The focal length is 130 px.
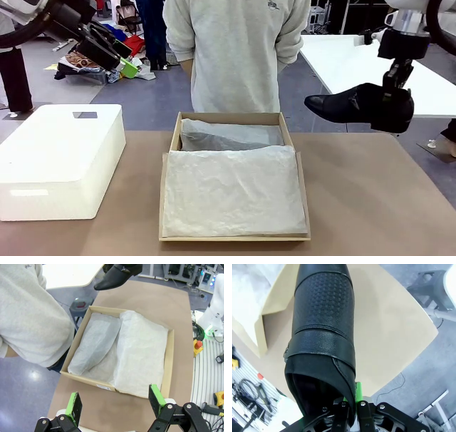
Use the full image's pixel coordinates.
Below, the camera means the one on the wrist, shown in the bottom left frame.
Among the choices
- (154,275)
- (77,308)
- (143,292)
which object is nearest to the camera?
(143,292)

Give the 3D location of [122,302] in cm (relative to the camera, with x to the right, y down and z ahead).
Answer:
(6.4, -28.3, 71.7)

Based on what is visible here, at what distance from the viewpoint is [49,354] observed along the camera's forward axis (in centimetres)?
57.3

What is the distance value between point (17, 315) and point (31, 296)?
95 mm

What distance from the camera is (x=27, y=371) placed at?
1.673m

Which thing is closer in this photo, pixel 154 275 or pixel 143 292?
pixel 143 292

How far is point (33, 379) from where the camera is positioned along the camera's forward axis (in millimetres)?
1602

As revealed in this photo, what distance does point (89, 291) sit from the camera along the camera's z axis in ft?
7.038

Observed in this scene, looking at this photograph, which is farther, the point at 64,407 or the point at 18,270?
the point at 64,407

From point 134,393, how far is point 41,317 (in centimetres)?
46.0

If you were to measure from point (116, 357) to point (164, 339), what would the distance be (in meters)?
0.239

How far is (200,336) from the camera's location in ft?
2.153

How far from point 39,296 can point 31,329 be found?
0.465ft

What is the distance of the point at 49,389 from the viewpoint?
1.521 metres

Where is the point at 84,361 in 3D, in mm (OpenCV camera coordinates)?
(-107, 45, 478)

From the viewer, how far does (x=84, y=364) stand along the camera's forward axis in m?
0.477

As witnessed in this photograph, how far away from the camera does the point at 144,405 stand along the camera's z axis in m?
0.471

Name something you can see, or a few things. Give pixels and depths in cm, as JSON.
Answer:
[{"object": "box", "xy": [170, 362], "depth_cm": 50.1}, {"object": "shoe", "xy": [115, 274], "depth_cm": 50.6}]
